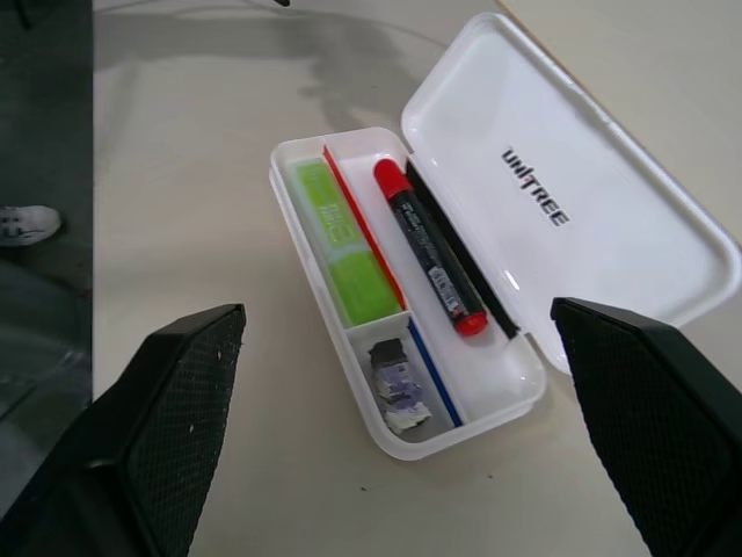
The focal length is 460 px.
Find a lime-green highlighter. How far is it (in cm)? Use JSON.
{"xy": [364, 295], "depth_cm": 24.2}
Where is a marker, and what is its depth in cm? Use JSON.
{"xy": [457, 296], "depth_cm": 24.5}
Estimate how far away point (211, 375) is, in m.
0.082
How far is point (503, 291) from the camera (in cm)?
24.8
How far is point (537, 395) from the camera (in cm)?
21.8
